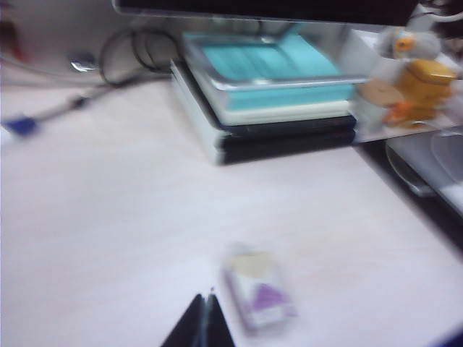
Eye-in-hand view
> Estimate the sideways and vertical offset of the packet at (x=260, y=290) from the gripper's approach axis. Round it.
right: 0.03 meters, down: 0.20 meters
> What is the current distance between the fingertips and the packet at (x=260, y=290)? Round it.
about 0.27 meters
